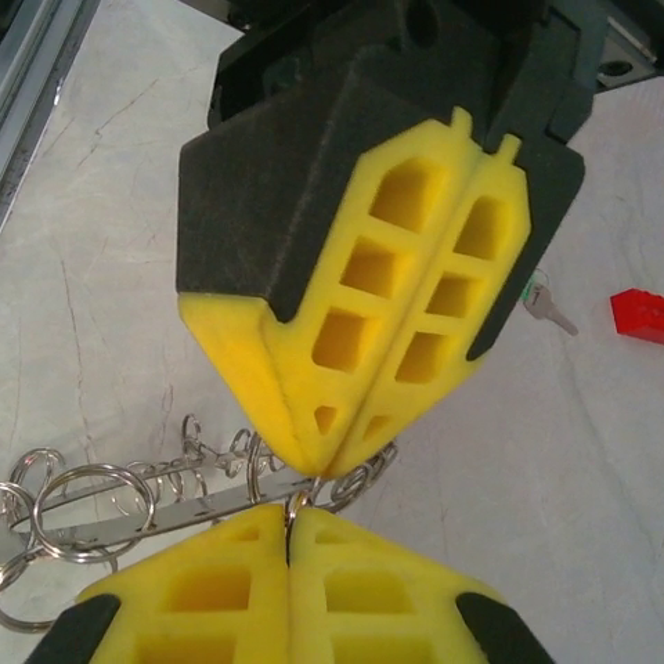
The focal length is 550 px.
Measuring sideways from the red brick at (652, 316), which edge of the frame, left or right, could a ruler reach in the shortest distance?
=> right
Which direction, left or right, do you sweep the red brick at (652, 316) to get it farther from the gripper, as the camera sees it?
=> right
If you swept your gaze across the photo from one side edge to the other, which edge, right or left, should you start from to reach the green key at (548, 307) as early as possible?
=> right
